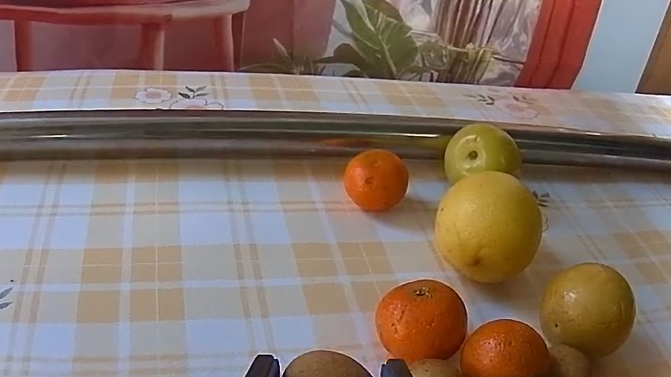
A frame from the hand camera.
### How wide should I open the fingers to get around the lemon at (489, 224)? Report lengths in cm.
Around 5.4 centimeters, I'd say.

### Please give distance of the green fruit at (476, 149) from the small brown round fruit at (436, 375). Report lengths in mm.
Just about 162 millimeters.

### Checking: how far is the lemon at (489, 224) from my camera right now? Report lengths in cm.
Roughly 27.4 centimeters from the viewpoint.

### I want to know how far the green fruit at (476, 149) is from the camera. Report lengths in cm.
Maybe 34.0 centimeters.

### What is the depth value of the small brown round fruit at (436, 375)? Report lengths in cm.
The small brown round fruit at (436, 375) sits about 22.3 centimeters away.

